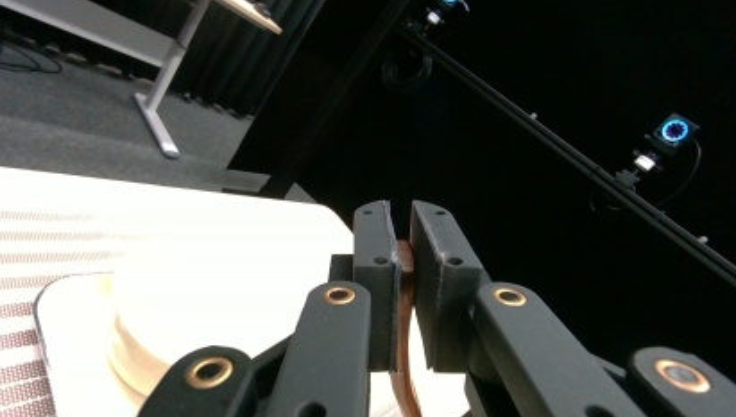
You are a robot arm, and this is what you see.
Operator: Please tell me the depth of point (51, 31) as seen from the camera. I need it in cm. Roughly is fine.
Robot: 183 centimeters
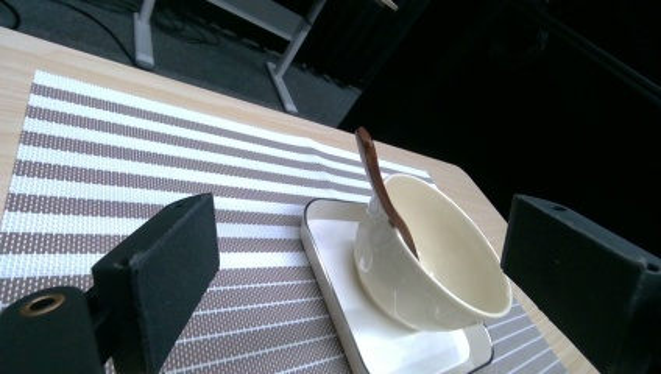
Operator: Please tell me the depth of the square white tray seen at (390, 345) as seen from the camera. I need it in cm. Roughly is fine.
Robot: 23 centimeters
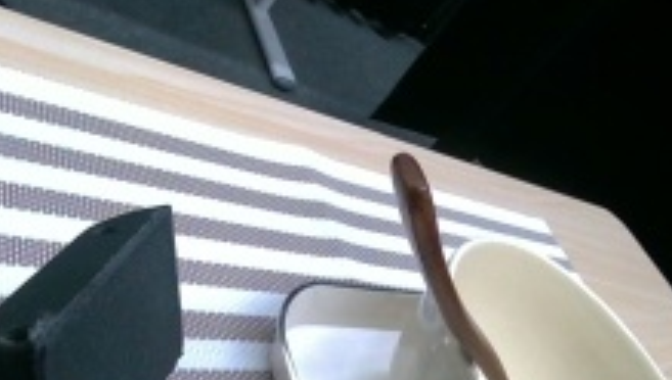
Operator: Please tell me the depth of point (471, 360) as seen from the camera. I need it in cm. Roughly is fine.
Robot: 19 centimeters
